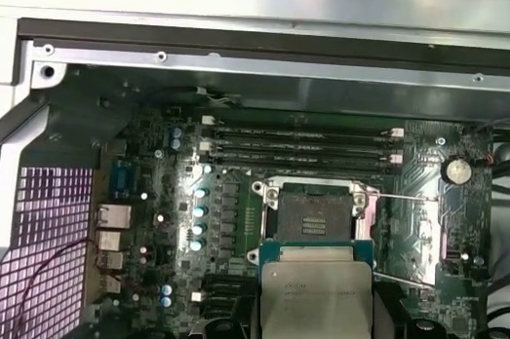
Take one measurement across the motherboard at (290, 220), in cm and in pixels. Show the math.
Real size: about 30.5 cm
Opposite edges: (97, 218), (488, 223)
Size in pixels = sqrt((488 - 97)^2 + (223 - 218)^2) = 391 px
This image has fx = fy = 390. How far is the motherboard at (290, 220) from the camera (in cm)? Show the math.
Depth = focal length * real size / size in pixels = 390 * 30.5 / 391 = 30.4 cm
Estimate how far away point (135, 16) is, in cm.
34.4
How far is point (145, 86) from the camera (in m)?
0.252
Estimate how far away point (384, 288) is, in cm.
14.4
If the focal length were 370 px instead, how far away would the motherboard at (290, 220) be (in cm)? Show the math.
Depth = focal length * real size / size in pixels = 370 * 30.5 / 391 = 28.9 cm
